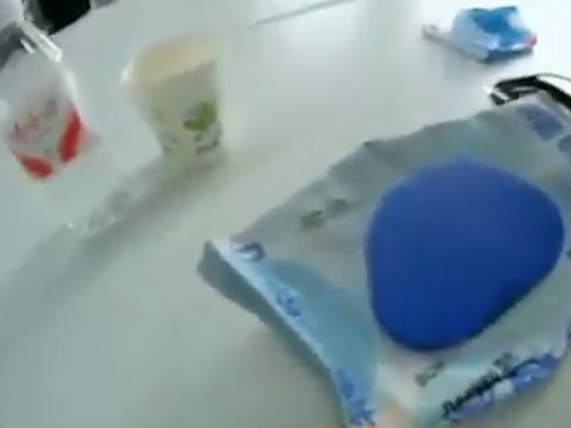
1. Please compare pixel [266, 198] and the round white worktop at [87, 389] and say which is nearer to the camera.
the round white worktop at [87, 389]
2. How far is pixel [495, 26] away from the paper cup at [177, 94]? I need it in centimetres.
37.7 cm
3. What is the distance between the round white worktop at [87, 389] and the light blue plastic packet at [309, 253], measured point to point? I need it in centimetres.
14.4 cm
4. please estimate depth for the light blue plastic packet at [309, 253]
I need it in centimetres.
14.9 cm
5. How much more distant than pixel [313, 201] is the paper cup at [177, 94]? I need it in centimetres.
4.7 cm
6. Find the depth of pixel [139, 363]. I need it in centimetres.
17.2 cm
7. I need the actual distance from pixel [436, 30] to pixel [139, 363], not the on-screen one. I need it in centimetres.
44.1 cm
